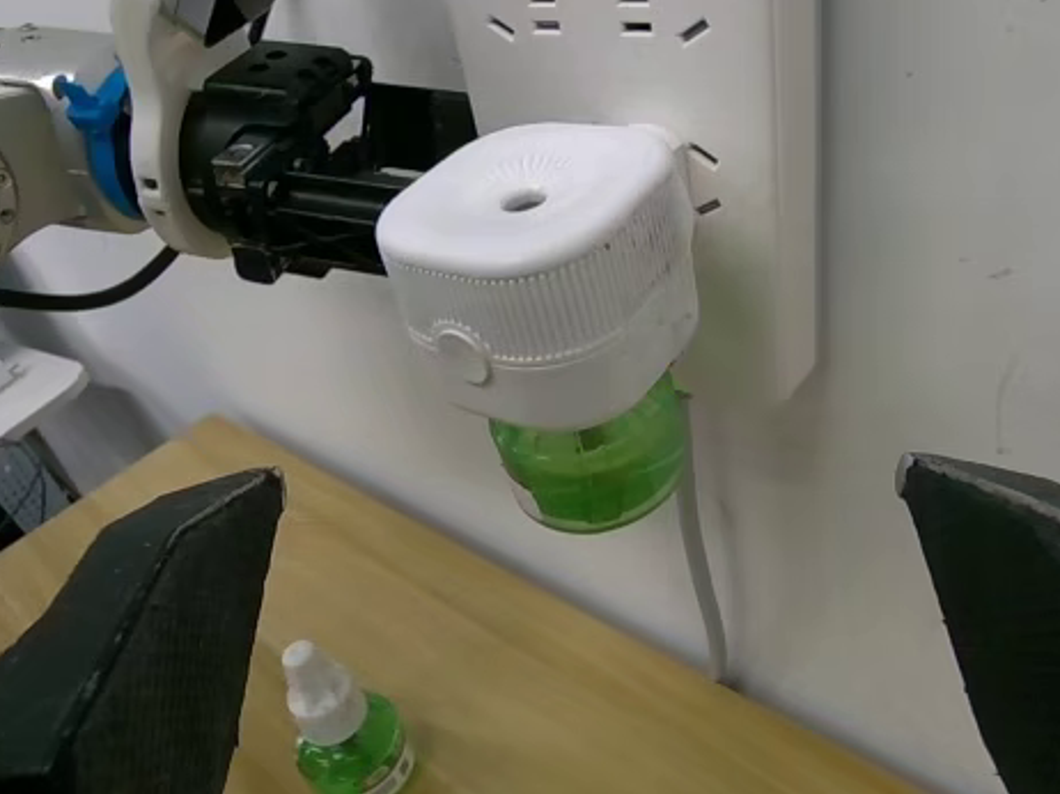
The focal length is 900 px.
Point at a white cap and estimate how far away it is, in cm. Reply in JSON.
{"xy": [326, 703], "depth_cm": 34.0}
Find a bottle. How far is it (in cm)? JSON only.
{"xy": [352, 753], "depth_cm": 34.9}
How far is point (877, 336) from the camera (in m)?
0.241
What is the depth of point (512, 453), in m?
0.197
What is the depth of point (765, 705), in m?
0.391
